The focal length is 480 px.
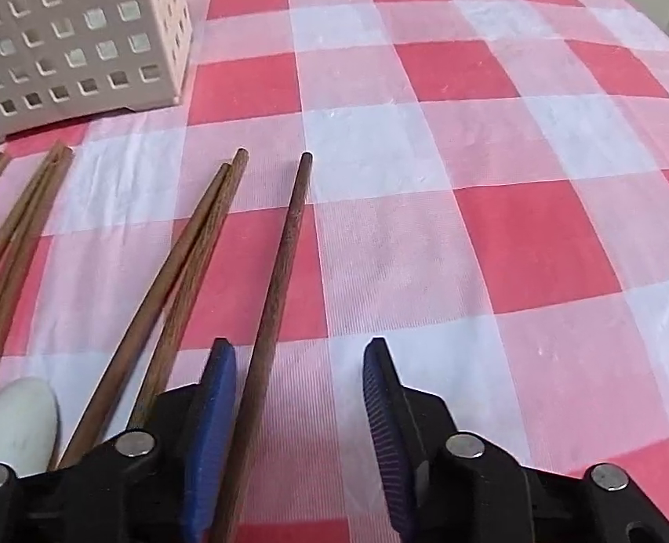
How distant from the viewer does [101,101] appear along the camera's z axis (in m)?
0.215

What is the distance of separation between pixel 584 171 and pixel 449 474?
0.557 ft

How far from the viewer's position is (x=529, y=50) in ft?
0.825

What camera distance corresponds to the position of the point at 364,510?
127 mm

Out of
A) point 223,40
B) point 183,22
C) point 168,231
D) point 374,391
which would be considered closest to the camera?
point 374,391

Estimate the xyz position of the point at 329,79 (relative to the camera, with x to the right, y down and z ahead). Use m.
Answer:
(-0.001, -0.098, 0.235)

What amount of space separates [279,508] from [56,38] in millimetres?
216

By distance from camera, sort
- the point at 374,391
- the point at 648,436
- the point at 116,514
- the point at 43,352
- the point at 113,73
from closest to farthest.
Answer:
the point at 116,514, the point at 374,391, the point at 648,436, the point at 43,352, the point at 113,73

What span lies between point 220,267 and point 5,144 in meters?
0.168

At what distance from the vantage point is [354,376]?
0.491 ft

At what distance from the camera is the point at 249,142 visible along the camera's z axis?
21.0cm

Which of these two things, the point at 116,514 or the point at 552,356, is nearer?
the point at 116,514

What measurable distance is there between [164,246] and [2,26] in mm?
136

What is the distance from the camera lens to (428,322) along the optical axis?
6.27 inches

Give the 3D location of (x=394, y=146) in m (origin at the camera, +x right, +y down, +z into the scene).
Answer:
(0.027, -0.054, 0.206)

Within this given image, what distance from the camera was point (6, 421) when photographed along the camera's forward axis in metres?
0.130

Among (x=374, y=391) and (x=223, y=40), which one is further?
(x=223, y=40)

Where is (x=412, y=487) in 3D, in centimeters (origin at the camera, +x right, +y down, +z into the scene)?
(1.4, 3.7, 7.6)

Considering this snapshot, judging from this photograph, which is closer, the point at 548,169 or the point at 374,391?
the point at 374,391

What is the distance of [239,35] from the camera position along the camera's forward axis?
26.7 centimetres

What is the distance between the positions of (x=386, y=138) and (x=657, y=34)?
0.868ft

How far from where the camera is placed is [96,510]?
0.198 ft

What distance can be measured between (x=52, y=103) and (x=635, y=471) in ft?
0.981
